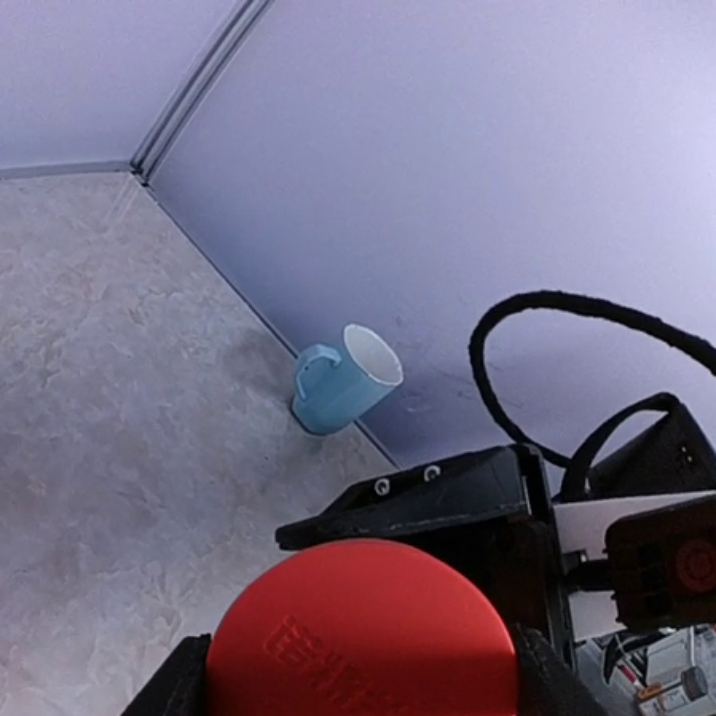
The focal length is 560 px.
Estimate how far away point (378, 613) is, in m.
0.080
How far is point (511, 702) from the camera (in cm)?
7.6
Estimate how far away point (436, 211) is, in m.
0.655
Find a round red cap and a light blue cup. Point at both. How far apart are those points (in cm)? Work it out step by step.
Round red cap: pixel (359, 654), depth ≈ 7.9 cm
Light blue cup: pixel (342, 381), depth ≈ 56.7 cm
Gap in the image plane ≈ 4.4 cm
Depth gap = 56.7 - 7.9 = 48.8 cm
Total distance = √(gap in the image plane² + depth gap²) = √(4.4² + 48.8²) = 49.0 cm
